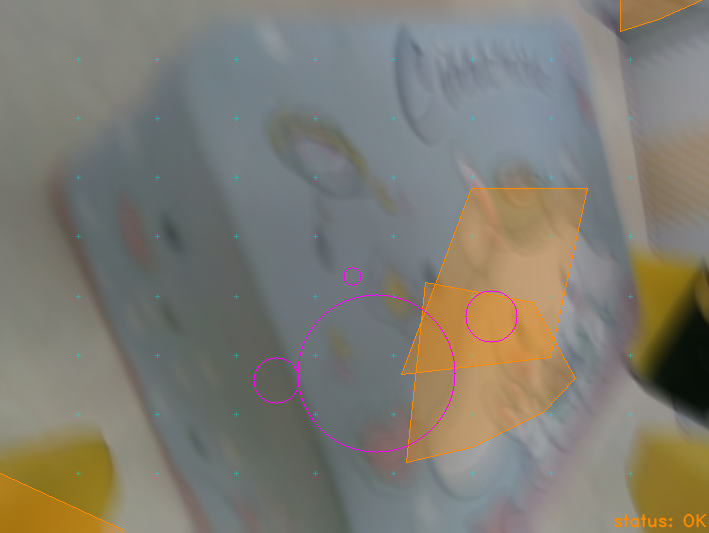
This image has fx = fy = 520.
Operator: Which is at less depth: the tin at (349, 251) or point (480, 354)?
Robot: the tin at (349, 251)
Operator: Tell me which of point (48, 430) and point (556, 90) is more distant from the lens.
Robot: point (556, 90)
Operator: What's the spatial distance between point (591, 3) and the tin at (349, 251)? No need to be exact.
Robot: 518 mm
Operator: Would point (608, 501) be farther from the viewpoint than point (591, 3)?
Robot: no
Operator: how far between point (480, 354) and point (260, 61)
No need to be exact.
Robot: 76 mm
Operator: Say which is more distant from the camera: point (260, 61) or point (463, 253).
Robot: point (463, 253)
